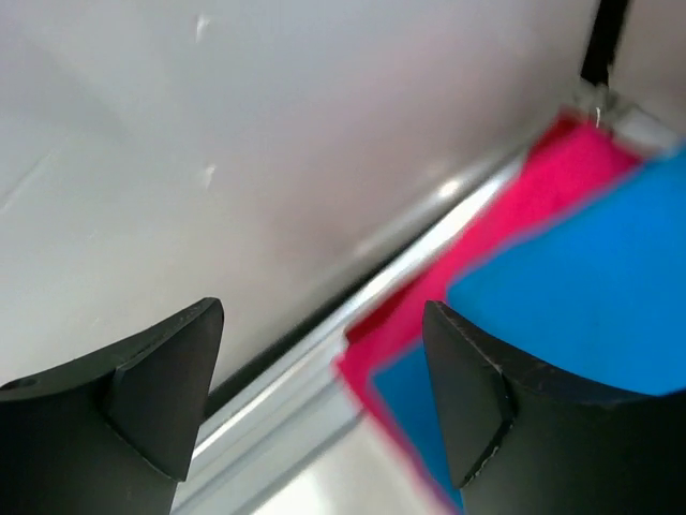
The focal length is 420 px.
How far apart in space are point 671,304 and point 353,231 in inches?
6.66

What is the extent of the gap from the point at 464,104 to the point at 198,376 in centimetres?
19.5

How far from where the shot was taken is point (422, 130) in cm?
23.1

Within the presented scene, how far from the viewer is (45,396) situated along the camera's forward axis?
0.064m

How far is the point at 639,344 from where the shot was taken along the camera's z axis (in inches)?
6.88

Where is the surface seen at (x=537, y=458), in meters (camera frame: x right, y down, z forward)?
(0.031, 0.030, 0.064)

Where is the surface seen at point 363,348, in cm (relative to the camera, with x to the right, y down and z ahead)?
(1.6, 4.8, 23.2)

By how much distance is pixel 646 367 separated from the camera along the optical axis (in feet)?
0.563

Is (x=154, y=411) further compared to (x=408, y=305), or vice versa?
(x=408, y=305)

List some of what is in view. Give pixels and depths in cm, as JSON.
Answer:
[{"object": "bright pink-magenta fabric t-shirt", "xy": [515, 215], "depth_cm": 21.1}]

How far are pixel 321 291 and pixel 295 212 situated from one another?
100 mm

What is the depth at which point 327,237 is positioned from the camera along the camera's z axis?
0.878 ft

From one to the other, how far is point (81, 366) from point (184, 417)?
1.48 inches

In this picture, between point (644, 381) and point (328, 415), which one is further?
point (328, 415)

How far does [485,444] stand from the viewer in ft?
0.282

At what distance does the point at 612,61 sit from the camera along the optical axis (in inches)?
9.05

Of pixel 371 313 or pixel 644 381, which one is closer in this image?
pixel 644 381

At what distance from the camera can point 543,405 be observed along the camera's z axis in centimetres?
6.2
